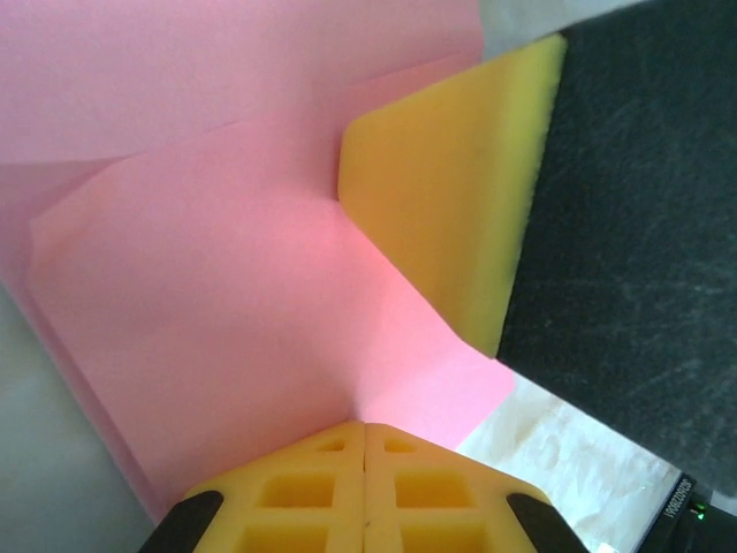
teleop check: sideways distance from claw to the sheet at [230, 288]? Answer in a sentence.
I need to move sideways to line up with the sheet at [230, 288], and the move is 21 mm to the left.

